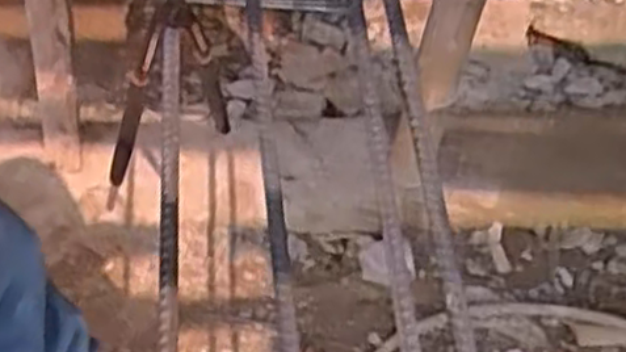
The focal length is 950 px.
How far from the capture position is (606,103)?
6.516ft

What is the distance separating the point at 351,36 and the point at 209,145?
0.398 metres

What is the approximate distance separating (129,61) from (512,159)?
0.769m

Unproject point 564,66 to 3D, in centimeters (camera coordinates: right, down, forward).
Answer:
(50.6, -22.3, 204.6)

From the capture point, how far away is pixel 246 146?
5.879 ft

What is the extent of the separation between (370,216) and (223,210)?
262 mm

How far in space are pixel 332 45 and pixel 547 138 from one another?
17.75 inches

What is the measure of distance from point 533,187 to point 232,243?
21.61 inches

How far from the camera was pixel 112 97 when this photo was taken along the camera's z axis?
186.2cm

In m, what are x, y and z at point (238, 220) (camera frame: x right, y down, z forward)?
(-0.136, 0.079, 1.706)

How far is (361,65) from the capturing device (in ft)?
6.311

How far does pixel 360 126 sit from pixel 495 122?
0.260 meters

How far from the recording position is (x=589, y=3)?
2.122m

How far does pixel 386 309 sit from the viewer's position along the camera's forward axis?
64.18 inches

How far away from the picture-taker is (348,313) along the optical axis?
5.365 feet

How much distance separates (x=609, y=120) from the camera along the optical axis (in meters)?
1.919

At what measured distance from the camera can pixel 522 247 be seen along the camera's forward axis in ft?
5.697

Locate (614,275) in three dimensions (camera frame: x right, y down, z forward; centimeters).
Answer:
(52.6, 17.6, 178.0)
